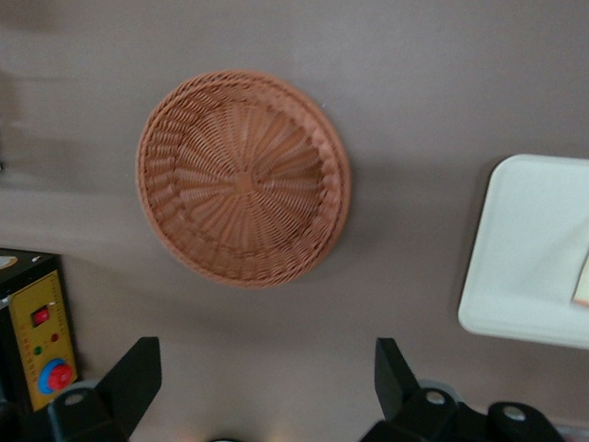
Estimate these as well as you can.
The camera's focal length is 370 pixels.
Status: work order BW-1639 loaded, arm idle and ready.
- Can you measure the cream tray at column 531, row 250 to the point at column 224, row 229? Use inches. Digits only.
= 17.3
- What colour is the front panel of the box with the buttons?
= Yellow
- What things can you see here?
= I can see a round wicker basket, a pale tray, a control box with a red button, and black gripper parts on a grey surface.
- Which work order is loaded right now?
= The loaded work order is BW-1639.
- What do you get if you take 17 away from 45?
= 28
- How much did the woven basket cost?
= I can't tell the basket's price from a photo.
